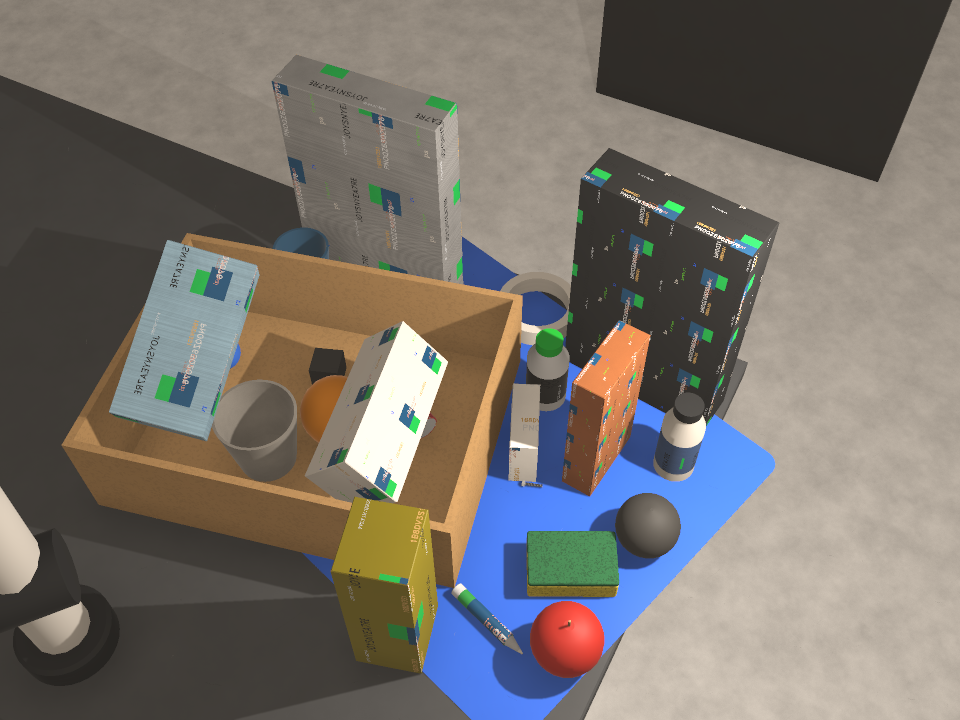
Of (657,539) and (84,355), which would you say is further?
(84,355)

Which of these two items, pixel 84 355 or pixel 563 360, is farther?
pixel 84 355

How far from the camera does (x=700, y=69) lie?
2.349 metres

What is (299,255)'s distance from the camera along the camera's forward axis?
116.6 centimetres

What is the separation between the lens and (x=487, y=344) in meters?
1.198

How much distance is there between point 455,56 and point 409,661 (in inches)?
78.13

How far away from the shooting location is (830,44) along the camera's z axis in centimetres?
215.1

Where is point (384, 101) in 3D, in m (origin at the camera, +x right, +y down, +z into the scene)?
(-0.099, -0.269, 1.064)

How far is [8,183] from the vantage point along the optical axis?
1.417 meters

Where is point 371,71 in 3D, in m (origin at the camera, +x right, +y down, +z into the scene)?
(-0.277, -0.736, 2.609)

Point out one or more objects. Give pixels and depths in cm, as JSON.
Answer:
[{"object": "bottle", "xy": [548, 368], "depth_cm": 111.7}, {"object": "ball", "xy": [648, 525], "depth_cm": 101.8}]

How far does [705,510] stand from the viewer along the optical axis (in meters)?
1.098

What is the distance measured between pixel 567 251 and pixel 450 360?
3.465 ft

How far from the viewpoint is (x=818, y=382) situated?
78.97 inches

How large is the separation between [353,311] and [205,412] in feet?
0.812

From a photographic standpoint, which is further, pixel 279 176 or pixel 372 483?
pixel 279 176

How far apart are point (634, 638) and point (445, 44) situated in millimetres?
1653

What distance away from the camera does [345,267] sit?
1.154 metres
